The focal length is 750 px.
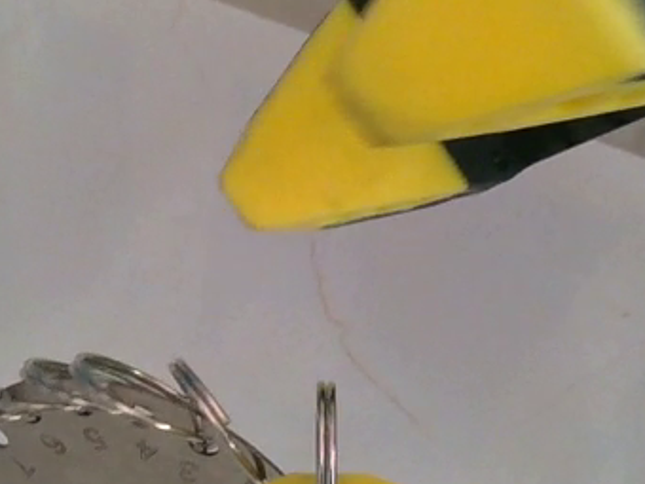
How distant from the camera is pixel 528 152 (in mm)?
193

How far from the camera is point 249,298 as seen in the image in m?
0.426

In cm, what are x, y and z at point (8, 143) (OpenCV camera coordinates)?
(-19.8, -6.2, 46.7)

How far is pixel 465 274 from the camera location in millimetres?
474

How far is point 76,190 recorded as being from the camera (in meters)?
0.453

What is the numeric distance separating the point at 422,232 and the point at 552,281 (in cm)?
9.0

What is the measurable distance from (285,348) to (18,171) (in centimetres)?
19.9

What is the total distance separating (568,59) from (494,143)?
0.098 metres

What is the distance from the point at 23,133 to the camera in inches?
18.70

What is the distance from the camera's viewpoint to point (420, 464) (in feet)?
1.235

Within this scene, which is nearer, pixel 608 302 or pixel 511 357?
pixel 511 357

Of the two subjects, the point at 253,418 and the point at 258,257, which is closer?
the point at 253,418

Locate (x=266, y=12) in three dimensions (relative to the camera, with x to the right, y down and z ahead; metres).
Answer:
(-0.052, -0.214, 0.694)

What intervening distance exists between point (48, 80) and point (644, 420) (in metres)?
0.439

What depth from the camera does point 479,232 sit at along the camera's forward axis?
0.503 m

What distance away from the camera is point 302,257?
45.5 cm

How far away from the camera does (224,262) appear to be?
0.440 meters

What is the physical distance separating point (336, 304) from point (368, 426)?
0.257 feet

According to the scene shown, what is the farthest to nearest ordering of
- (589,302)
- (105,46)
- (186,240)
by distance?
(105,46)
(589,302)
(186,240)

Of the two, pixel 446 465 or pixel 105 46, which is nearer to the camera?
pixel 446 465

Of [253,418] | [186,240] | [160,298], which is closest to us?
[253,418]

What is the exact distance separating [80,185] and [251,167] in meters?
0.317

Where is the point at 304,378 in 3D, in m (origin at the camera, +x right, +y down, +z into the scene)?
(-0.010, 0.072, 0.396)
